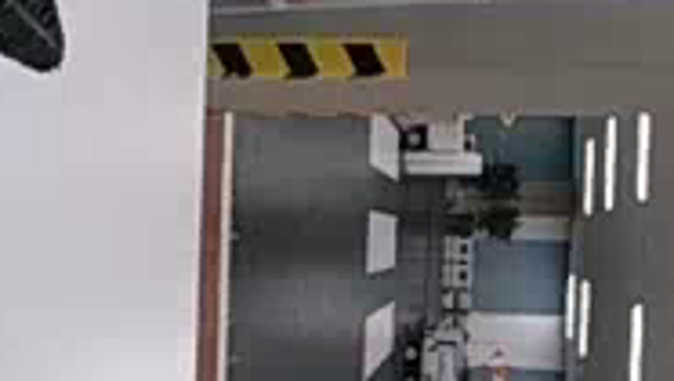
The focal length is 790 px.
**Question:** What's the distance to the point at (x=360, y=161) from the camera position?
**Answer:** About 6.32 meters

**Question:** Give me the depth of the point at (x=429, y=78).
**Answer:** About 2.22 meters

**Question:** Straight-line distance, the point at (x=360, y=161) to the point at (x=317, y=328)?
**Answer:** About 1.79 meters

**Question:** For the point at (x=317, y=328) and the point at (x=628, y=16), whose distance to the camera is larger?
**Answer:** The point at (x=317, y=328)

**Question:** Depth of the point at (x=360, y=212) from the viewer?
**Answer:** About 6.35 meters

